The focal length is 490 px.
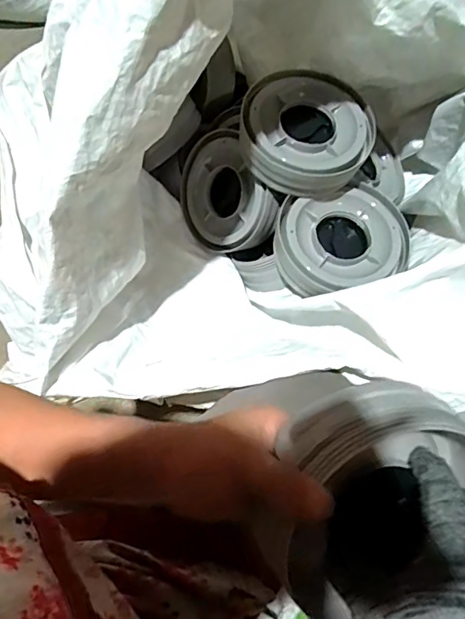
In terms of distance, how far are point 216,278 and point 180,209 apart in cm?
12.3

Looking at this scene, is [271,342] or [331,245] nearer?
[331,245]

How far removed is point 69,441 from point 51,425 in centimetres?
1.7

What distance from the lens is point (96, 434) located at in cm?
31.8

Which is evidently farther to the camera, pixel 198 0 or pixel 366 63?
pixel 366 63

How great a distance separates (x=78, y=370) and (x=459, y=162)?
0.464 meters

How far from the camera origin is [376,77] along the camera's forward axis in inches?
24.30

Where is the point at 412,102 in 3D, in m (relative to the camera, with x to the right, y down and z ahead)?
(0.251, -0.289, 0.686)

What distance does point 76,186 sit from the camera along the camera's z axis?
0.389 m

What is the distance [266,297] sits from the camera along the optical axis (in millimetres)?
694

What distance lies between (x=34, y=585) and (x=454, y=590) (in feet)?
0.649

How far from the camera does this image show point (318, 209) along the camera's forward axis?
1.989ft

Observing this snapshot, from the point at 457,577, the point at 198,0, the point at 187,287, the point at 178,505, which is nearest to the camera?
the point at 457,577

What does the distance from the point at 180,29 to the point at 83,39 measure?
0.070 metres

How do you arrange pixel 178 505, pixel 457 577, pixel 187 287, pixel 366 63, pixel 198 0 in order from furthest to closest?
pixel 187 287 → pixel 366 63 → pixel 198 0 → pixel 178 505 → pixel 457 577

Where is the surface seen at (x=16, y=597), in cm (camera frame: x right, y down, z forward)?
(-9.7, 12.9, 22.1)

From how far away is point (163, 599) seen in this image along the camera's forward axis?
0.387 meters

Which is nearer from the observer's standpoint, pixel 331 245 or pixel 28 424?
pixel 28 424

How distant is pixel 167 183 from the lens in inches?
29.13

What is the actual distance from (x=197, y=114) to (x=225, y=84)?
0.080m

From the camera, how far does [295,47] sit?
678mm

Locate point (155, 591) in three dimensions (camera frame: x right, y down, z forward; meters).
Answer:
(-0.061, 0.222, 0.387)

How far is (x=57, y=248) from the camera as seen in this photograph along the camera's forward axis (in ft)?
1.365
